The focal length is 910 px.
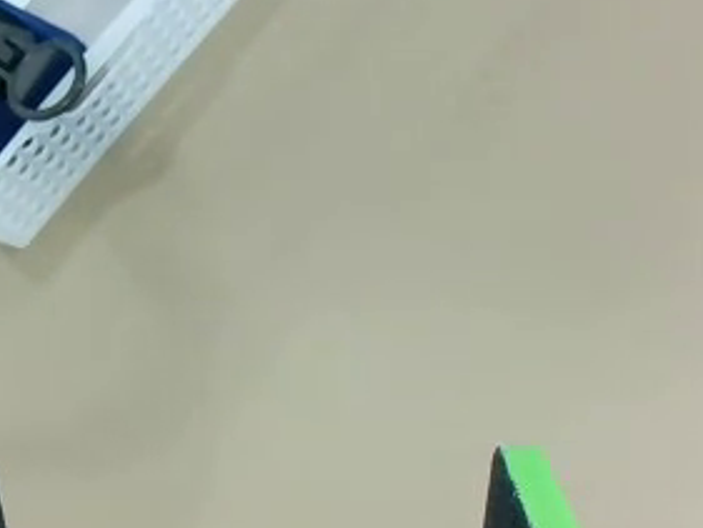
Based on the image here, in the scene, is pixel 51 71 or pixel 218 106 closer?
pixel 51 71

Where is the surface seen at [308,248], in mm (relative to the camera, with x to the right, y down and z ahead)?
(-20, -7, 425)

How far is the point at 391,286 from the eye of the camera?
1.356ft

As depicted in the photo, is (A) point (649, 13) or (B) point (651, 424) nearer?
(B) point (651, 424)

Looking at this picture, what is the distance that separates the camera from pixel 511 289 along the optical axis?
40.3cm

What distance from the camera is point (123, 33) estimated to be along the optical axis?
0.394 m

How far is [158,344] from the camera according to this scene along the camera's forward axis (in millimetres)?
427

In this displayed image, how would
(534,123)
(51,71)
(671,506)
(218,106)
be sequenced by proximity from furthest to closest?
(218,106)
(534,123)
(51,71)
(671,506)

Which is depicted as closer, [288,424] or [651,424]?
[651,424]

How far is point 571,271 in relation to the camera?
39.9 cm

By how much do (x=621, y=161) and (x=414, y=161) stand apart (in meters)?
0.098

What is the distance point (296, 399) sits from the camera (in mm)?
407

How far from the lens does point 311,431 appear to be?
402mm

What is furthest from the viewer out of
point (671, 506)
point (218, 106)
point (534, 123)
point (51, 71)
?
point (218, 106)

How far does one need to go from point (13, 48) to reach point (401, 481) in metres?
0.263

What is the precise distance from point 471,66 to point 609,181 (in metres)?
0.087

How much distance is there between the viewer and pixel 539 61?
0.427 meters

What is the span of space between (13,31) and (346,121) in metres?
0.166

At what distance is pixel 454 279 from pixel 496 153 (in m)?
0.063

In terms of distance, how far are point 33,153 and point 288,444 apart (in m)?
0.179

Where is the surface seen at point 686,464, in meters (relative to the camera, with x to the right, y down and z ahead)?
(0.145, 0.086, 0.367)

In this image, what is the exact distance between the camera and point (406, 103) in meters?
0.434

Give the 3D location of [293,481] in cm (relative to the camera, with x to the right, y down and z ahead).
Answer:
(-2.4, 9.7, 39.8)
